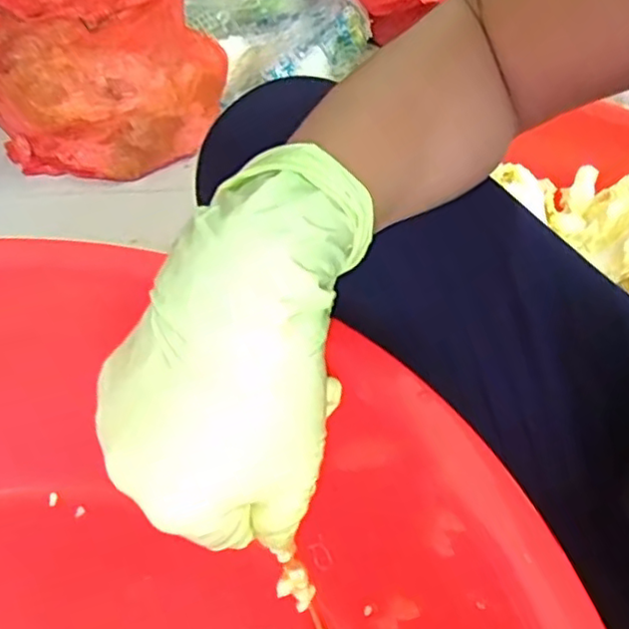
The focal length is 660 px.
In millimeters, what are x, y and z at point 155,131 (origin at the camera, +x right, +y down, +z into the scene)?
(-270, -313, 1161)

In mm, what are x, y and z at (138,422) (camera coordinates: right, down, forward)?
(-61, 38, 236)

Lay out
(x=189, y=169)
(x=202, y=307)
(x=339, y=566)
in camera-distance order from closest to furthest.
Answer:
(x=202, y=307) < (x=339, y=566) < (x=189, y=169)

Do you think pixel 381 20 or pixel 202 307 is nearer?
pixel 202 307

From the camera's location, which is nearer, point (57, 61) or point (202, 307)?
point (202, 307)

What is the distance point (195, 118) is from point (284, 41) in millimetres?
228

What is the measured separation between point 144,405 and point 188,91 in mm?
1078

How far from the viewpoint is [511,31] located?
296 mm

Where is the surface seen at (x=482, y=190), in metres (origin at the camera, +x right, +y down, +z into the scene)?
(0.089, -0.065, 0.342)

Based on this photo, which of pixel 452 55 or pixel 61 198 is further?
pixel 61 198

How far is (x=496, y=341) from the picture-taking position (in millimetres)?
346

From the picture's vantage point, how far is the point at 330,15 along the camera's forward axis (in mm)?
1355

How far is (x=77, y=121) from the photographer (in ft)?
3.75

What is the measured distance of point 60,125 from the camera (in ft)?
3.73

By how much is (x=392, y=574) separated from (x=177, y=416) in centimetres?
19.0

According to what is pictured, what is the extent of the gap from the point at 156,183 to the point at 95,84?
0.18 meters

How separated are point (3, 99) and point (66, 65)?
12.1cm

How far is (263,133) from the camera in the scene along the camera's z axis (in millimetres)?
409

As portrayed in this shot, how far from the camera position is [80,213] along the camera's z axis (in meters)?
1.09

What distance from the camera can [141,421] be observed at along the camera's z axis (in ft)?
0.77

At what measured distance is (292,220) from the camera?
8.85 inches

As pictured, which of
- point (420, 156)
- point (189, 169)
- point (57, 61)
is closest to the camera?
point (420, 156)

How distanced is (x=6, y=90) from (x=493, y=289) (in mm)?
1009
